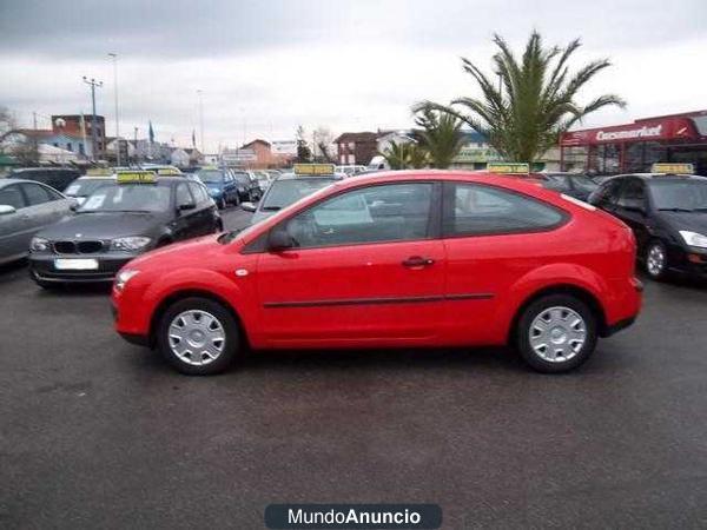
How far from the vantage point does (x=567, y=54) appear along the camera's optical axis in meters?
15.3

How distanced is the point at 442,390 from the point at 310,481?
1.60 meters

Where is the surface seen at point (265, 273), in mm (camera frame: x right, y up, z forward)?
(-661, -67, 4859)

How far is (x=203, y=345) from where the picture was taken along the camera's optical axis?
4.98m

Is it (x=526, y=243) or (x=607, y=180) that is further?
(x=607, y=180)

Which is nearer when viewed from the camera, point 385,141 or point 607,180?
point 607,180

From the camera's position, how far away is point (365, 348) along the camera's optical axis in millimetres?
5059

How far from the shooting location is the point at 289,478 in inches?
134

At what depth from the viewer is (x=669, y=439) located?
12.6 ft

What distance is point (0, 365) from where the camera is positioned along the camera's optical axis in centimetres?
541

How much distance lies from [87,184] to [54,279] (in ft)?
26.9

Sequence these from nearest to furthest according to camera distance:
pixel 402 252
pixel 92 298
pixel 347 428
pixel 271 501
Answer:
pixel 271 501 < pixel 347 428 < pixel 402 252 < pixel 92 298

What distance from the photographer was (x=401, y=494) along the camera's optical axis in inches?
127

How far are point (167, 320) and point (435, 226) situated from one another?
2174 millimetres

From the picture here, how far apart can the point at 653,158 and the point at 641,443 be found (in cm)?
2062

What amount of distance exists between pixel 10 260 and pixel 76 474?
24.6ft

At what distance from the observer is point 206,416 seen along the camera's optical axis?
167 inches

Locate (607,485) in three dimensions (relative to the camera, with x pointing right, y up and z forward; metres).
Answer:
(1.30, -1.13, 3.29)

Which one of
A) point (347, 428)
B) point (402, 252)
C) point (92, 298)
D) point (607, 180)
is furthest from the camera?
point (607, 180)

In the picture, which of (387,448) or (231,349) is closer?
(387,448)

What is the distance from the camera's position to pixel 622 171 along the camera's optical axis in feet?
79.0

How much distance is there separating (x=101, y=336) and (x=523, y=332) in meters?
3.99

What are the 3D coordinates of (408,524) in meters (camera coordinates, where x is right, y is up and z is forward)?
(0.26, -1.21, 3.01)
